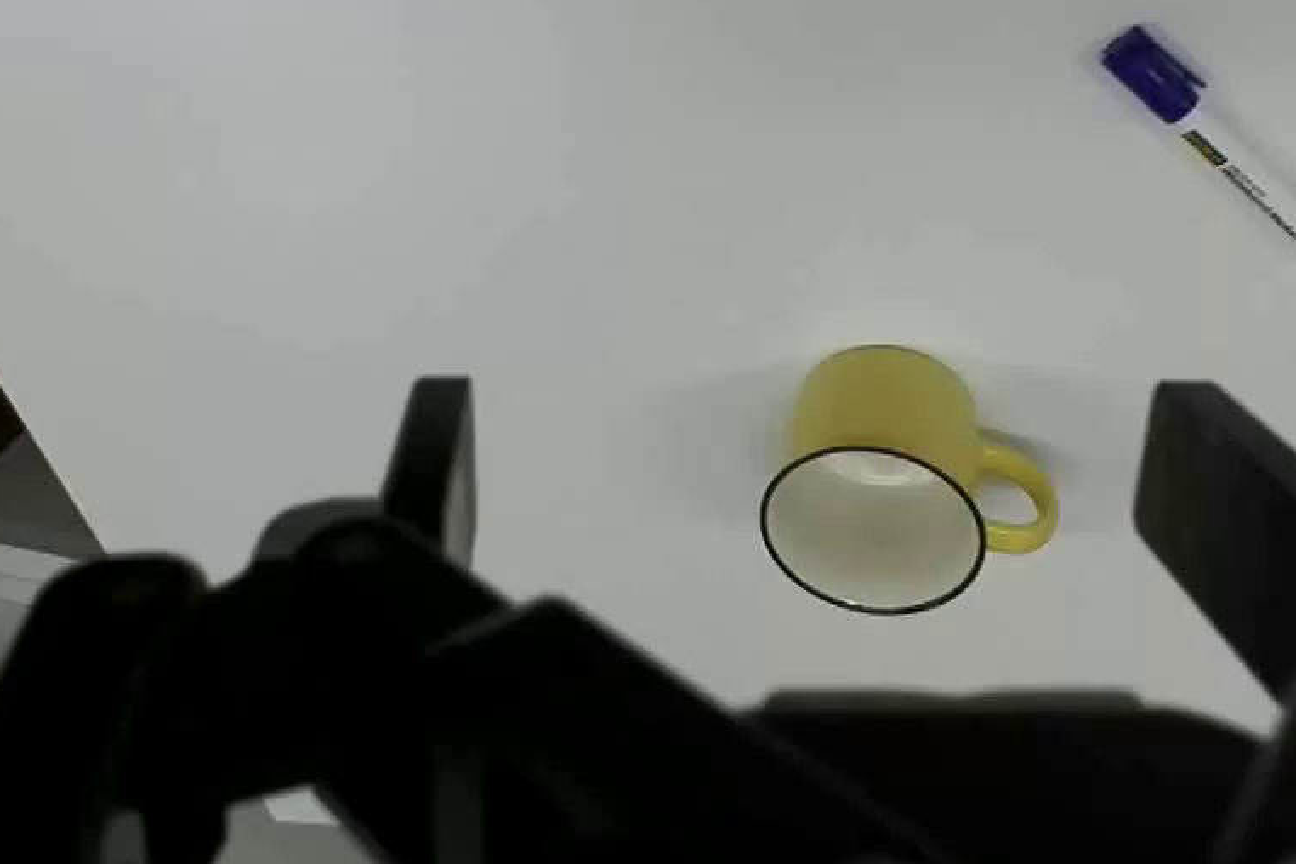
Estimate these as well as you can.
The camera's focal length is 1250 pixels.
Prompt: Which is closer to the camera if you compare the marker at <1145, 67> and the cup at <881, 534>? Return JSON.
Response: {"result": "marker"}

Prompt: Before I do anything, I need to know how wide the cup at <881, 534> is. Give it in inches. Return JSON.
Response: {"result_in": 4.4}

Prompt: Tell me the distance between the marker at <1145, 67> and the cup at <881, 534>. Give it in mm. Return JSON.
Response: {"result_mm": 252}

